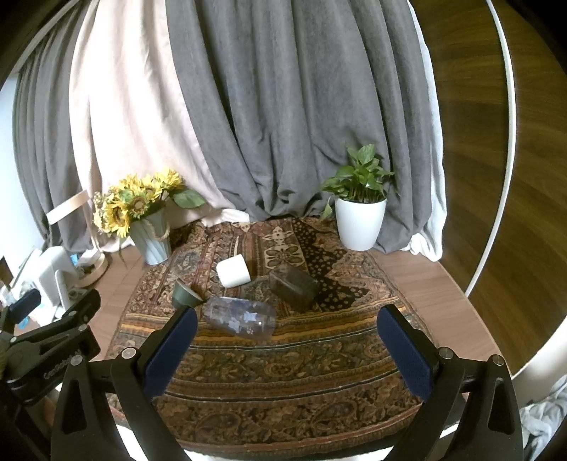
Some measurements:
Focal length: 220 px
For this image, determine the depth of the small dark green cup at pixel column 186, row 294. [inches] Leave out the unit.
16
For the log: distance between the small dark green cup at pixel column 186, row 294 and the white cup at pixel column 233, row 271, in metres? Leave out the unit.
0.12
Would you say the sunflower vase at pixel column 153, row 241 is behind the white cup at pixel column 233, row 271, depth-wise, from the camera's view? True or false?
True.
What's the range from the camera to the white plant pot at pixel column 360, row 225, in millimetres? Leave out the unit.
529
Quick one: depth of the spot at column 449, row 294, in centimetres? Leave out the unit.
40
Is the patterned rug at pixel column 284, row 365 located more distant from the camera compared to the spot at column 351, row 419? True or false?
True.
